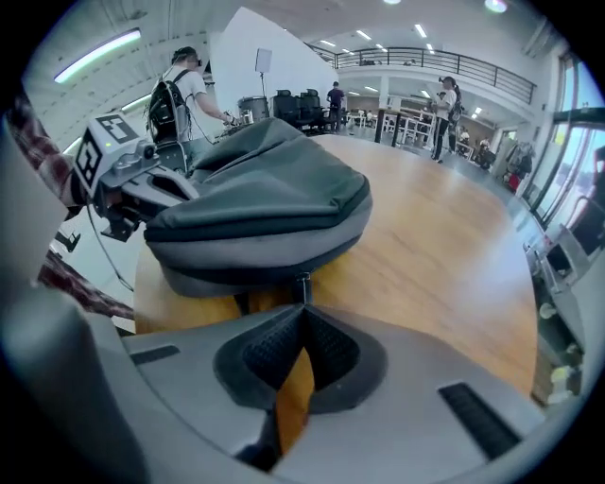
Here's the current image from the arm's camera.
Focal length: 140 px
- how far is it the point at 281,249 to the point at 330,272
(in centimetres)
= 6.8
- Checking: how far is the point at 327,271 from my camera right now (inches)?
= 6.4
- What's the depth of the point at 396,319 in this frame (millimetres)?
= 117
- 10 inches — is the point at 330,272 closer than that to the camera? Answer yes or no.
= Yes.
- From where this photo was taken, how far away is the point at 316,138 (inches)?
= 29.1
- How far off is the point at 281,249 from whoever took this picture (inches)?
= 5.1
